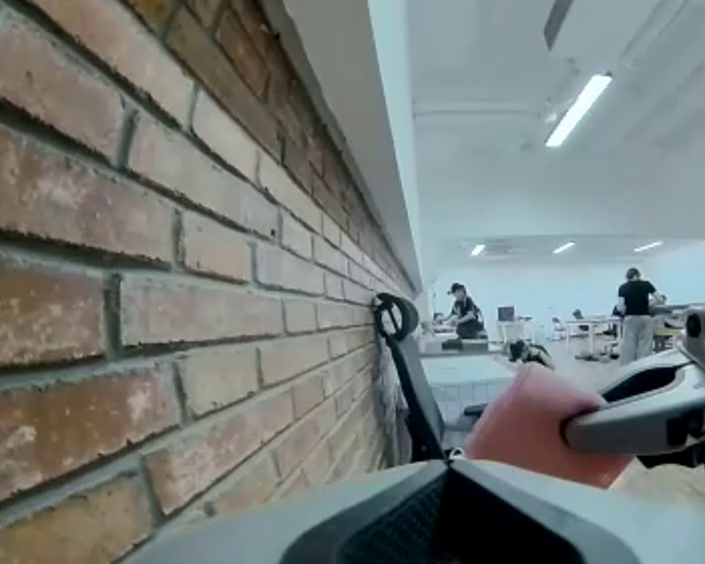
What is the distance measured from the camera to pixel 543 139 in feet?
10.354

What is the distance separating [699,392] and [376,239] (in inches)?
48.52

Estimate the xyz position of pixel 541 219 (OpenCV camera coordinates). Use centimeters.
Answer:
(268.0, -98.5, 380.6)

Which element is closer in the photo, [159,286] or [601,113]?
[159,286]

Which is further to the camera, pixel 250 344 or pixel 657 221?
pixel 657 221

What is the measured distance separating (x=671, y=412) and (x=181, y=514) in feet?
1.120

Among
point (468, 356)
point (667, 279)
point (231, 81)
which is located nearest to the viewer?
point (231, 81)

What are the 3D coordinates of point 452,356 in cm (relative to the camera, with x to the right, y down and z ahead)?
(81.6, 61.5, 234.1)

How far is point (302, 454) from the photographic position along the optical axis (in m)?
0.407

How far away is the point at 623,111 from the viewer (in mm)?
2442

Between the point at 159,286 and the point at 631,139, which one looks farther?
the point at 631,139

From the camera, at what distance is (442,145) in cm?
375.1

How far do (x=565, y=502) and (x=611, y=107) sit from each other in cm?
429.6

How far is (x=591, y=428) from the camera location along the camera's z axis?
130 mm

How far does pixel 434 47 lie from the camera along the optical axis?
226.3cm

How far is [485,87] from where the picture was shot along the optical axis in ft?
8.556

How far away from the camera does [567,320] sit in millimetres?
4604

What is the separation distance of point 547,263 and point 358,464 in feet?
17.437

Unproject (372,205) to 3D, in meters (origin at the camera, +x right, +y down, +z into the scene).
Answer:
(0.065, -0.270, 1.069)

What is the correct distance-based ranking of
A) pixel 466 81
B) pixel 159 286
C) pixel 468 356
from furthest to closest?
pixel 466 81 → pixel 468 356 → pixel 159 286

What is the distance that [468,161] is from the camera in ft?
12.879

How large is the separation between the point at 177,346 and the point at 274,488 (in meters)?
0.211

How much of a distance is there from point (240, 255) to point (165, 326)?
0.129 metres
